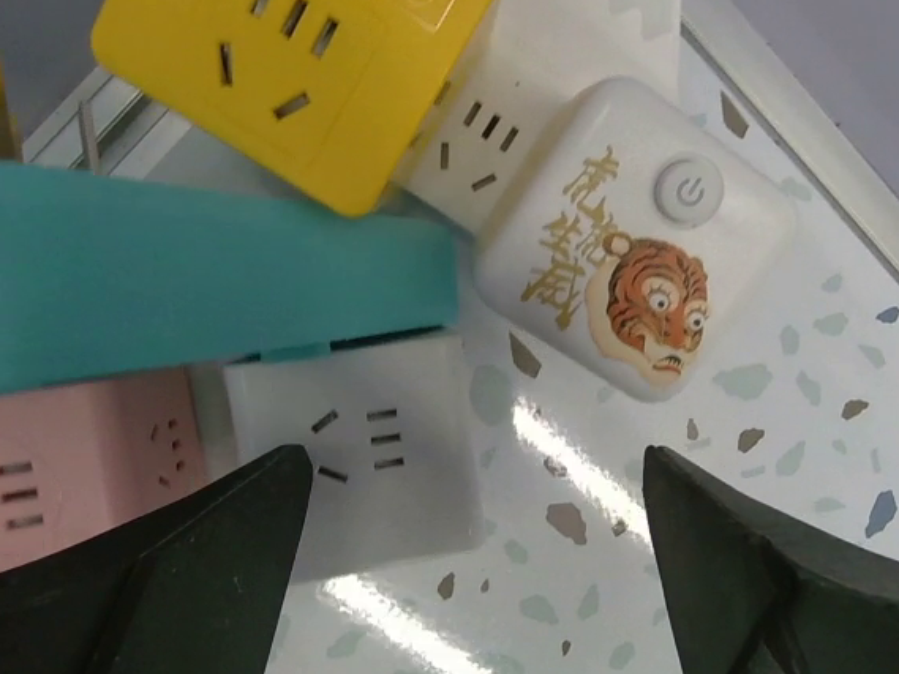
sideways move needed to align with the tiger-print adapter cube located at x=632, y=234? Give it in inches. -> Estimate: 1.4 in right.
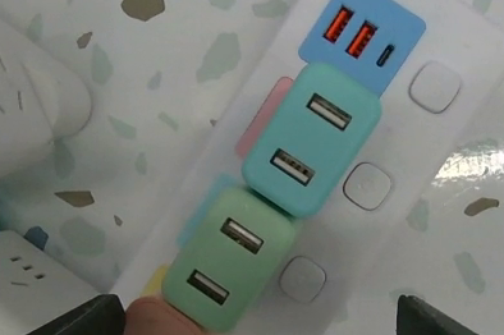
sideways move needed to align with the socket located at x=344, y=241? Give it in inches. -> Estimate: 1.2 in right.
